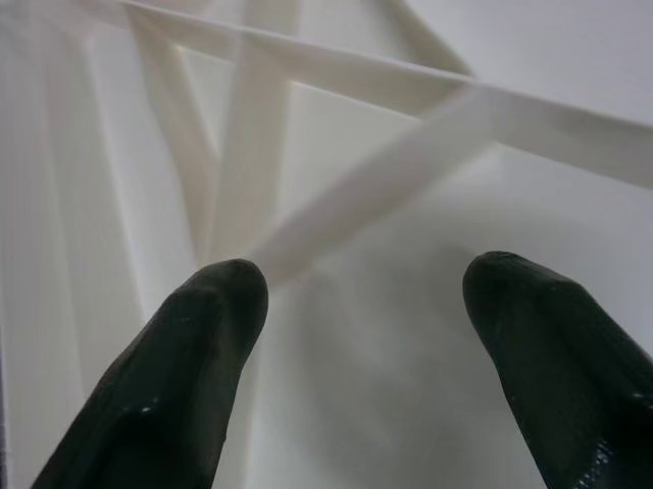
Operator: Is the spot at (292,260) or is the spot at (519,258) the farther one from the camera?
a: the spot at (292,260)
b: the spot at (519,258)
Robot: a: the spot at (292,260)
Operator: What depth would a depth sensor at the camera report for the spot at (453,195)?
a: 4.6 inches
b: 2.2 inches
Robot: a: 4.6 inches
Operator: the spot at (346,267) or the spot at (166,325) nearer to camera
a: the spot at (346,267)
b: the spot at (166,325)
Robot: b: the spot at (166,325)
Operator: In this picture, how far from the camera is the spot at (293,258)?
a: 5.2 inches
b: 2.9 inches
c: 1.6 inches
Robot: a: 5.2 inches
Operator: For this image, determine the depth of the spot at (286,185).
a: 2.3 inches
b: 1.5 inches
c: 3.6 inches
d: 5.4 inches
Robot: d: 5.4 inches
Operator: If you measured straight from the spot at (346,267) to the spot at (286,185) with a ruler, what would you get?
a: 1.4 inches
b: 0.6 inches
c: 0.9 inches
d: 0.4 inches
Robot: a: 1.4 inches
